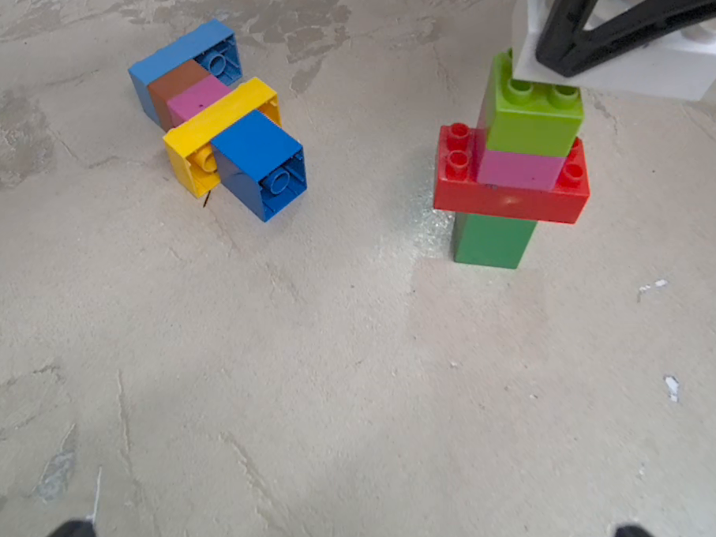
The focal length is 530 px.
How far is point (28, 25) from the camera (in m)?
0.369
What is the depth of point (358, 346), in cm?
23.9
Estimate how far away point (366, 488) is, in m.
0.208
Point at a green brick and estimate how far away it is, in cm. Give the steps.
Location: (529, 114)
Edges: (485, 97), (581, 119)
Span in pixels = √((581 − 485)² + (119 − 97)²) = 98 px
Real span ≈ 3.4 cm
Distance = focal length × real span ÷ span in pixels = 530 × 3.4 ÷ 98 = 18.4 cm
